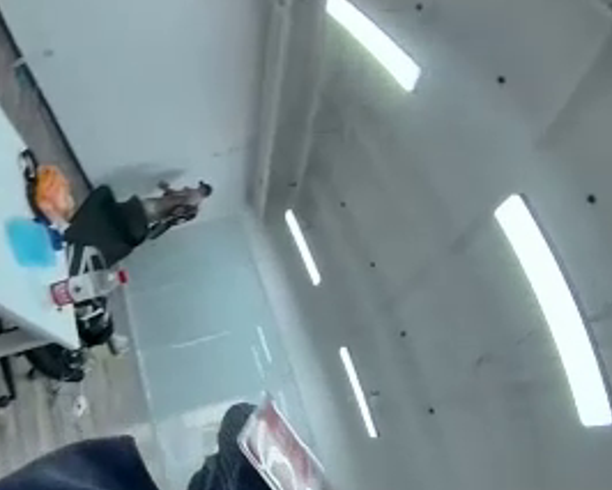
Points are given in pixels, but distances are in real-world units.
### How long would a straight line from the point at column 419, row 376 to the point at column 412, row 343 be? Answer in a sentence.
It comes to 0.45m.

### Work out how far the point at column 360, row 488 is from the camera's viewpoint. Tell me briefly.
4.73m from the camera.

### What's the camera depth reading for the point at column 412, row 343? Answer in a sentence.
The camera is 4.67m from the point at column 412, row 343.

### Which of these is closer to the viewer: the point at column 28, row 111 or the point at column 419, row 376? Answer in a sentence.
The point at column 28, row 111 sits closer.

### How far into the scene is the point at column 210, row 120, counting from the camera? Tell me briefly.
4.85m from the camera.

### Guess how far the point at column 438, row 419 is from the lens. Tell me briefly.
About 4.25m.

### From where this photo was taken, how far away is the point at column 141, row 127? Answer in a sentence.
The depth is 4.42m.

